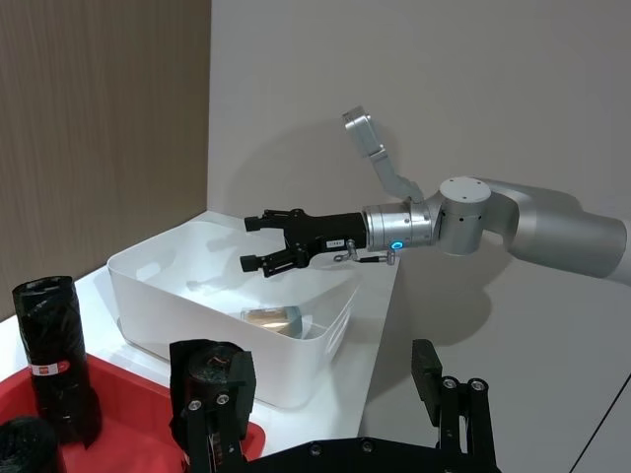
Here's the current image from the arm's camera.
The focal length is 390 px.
Give an estimate of the overall length of the black roll near [46, 303].
A) 0.628 m
B) 0.155 m
C) 0.077 m
D) 0.312 m
B
the depth at the black roll near [46, 303]?
A) 1.448 m
B) 3.038 m
C) 0.690 m
D) 0.329 m
D
